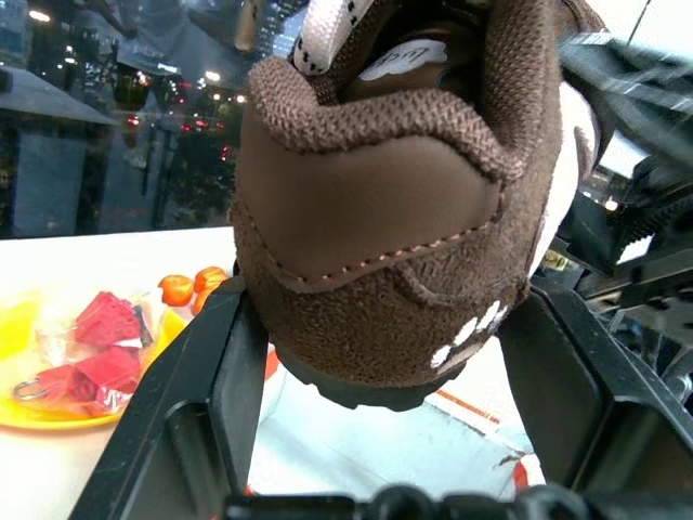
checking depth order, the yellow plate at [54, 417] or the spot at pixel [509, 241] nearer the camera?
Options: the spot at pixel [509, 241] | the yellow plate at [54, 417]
the spot at pixel [509, 241]
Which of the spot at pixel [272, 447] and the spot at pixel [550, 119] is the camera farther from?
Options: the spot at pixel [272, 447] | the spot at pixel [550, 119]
the spot at pixel [272, 447]
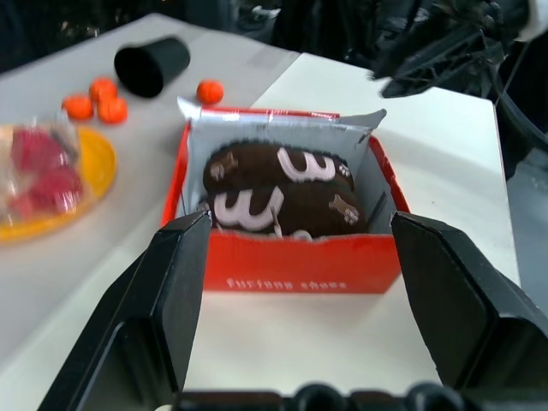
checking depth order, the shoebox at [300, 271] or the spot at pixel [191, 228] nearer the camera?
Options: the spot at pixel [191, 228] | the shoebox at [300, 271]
the spot at pixel [191, 228]
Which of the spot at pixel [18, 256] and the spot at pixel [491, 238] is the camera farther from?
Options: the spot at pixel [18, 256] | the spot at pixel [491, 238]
the spot at pixel [491, 238]
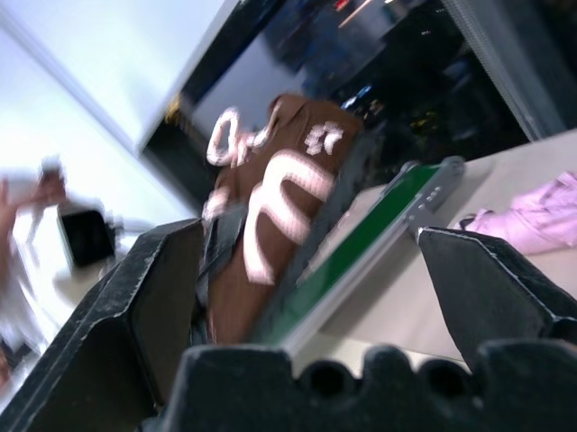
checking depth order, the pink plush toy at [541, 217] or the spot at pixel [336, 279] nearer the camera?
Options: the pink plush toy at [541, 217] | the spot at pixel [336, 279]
the pink plush toy at [541, 217]
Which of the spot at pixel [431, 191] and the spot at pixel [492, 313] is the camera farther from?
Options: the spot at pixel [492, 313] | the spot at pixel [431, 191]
the spot at pixel [431, 191]
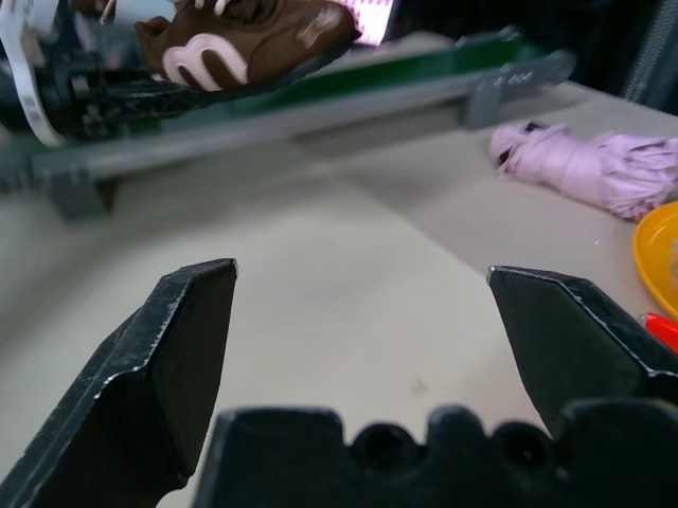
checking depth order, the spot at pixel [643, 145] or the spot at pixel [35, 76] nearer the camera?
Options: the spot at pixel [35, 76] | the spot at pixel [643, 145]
the spot at pixel [35, 76]
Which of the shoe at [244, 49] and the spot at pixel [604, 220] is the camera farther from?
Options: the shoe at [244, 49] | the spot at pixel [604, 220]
the spot at pixel [604, 220]
